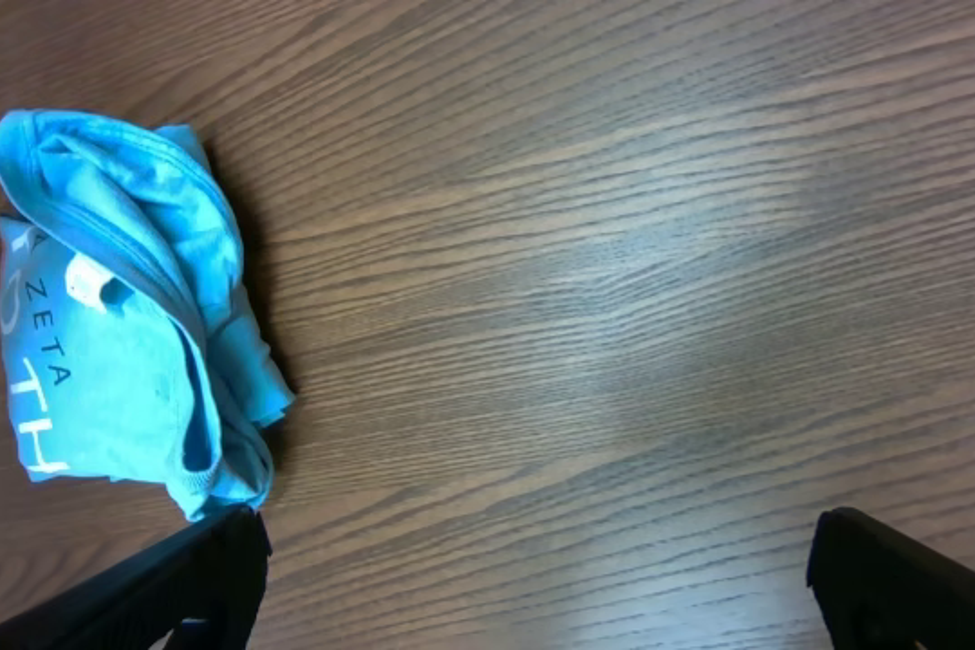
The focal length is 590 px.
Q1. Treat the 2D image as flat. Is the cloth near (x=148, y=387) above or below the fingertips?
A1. The cloth near (x=148, y=387) appears above the fingertips in the 2D image.

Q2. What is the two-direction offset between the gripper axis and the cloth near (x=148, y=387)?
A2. You'd move 20.7 cm to the left and 8.7 cm down.

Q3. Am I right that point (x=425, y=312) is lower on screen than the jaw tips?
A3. No.

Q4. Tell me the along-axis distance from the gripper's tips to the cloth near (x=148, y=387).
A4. It's 19.2 cm.

